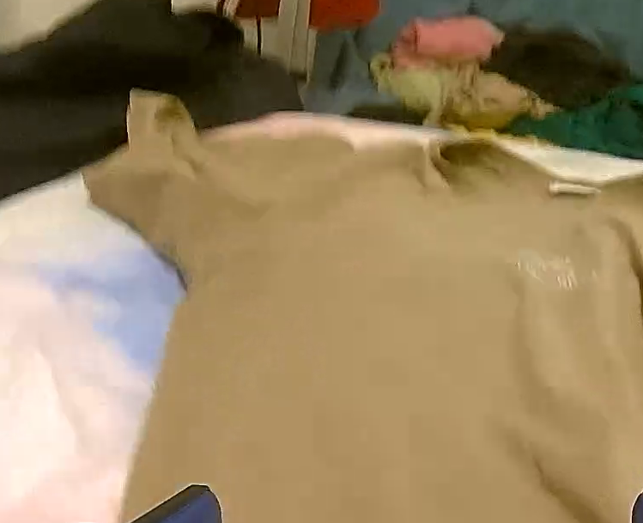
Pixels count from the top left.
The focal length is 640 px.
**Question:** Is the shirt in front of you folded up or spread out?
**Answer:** It is spread out mostly flat, with a few wrinkles.

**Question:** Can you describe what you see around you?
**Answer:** A tan short-sleeved shirt is laid out on a pale surface with soft pink and blue patches. Behind it are a dark fabric-like heap on the left and a pile of pink, yellowish, dark and green cloth on the right. The tips of your gripper just show at the bottom and right edges.

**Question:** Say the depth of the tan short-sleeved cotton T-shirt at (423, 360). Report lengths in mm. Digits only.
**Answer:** 349

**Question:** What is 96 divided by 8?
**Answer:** It's 12.

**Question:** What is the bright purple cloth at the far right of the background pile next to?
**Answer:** The cloth at the far right of that pile is green, not purple, and it is next to dark and yellowish cloth.

